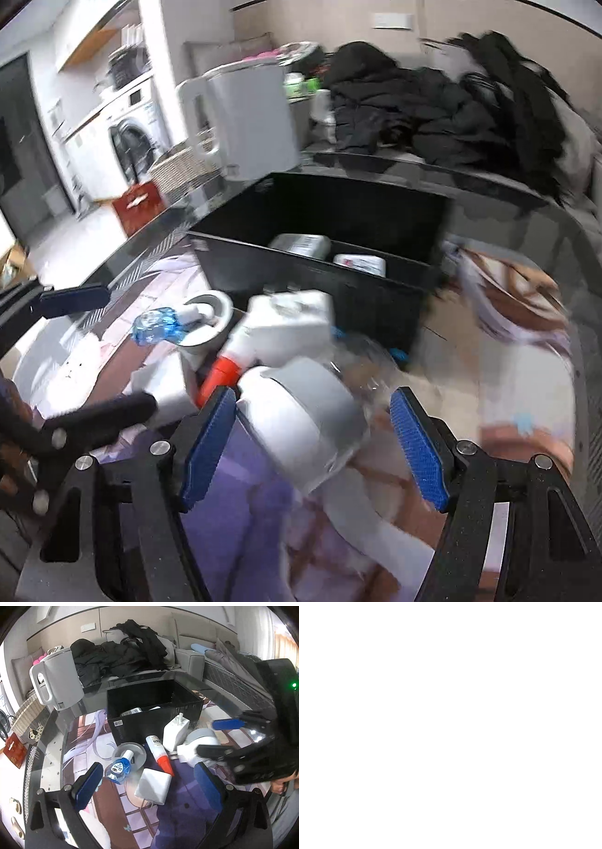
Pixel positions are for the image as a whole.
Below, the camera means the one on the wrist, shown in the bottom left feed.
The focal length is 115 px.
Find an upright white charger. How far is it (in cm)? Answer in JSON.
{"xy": [175, 733], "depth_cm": 16.6}
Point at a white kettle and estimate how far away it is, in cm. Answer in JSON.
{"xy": [58, 681], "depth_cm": 27.7}
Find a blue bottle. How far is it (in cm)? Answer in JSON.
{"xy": [118, 769], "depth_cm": 14.5}
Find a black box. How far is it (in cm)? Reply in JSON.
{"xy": [155, 726], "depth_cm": 20.0}
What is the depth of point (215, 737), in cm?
15.6
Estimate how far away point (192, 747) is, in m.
0.155
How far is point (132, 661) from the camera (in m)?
0.745
